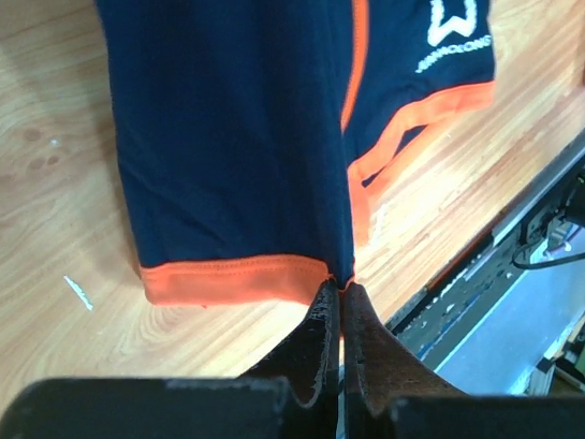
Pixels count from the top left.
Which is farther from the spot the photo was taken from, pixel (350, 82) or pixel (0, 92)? Pixel (350, 82).
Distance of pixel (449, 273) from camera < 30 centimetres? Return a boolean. False
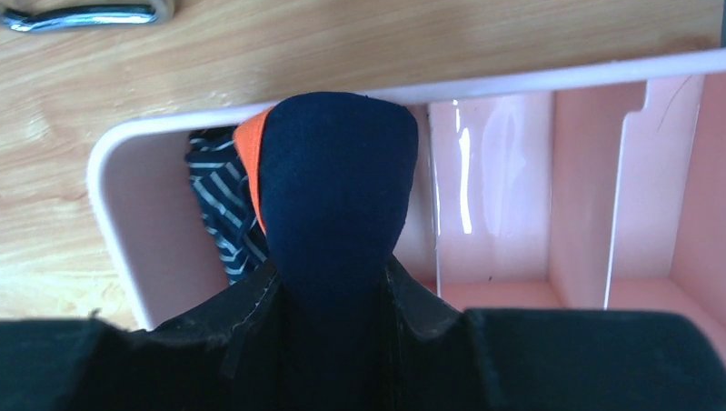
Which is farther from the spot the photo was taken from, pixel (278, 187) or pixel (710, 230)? Pixel (710, 230).
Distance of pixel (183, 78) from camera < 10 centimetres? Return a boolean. False
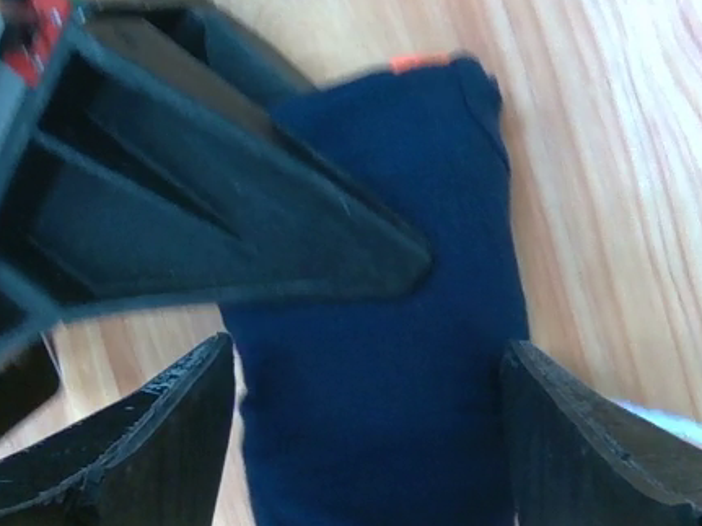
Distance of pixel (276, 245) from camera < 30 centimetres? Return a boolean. True
